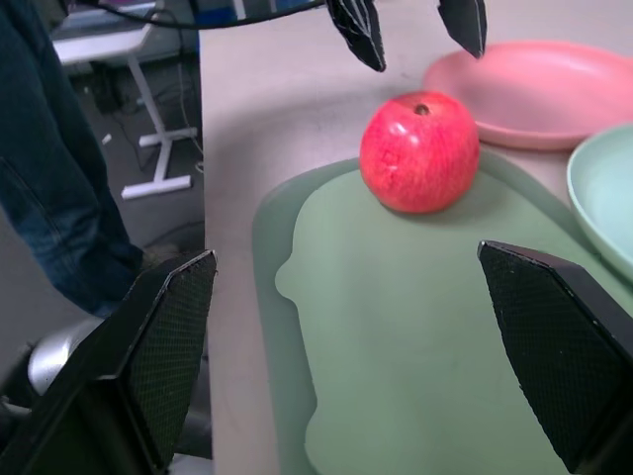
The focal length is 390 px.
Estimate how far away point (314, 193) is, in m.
0.297
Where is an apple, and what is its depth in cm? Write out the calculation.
Pixel: (420, 139)
Edges: (419, 92), (419, 212)
Size in the image = 212 − 92 = 120 px
Physical size ≈ 7.6 cm
Depth = focal length × physical size ÷ size in the image = 390 × 7.6 ÷ 120 = 24.7 cm
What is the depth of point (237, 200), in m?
0.310
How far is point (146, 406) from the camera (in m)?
0.061
